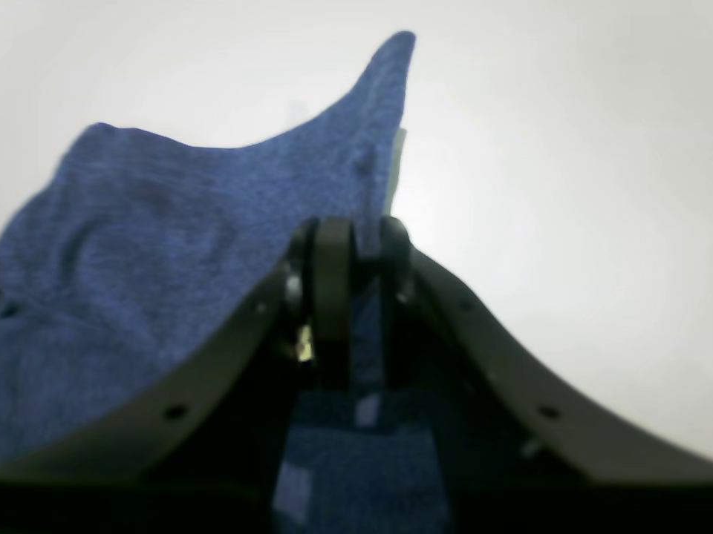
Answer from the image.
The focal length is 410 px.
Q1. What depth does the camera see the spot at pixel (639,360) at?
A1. It's 16.0cm away.

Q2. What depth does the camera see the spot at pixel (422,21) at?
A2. It's 16.7cm away.

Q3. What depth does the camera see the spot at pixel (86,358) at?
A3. It's 16.8cm away.

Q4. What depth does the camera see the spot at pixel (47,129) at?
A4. It's 18.5cm away.

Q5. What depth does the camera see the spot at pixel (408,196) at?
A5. It's 16.9cm away.

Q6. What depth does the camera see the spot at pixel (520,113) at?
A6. It's 16.4cm away.

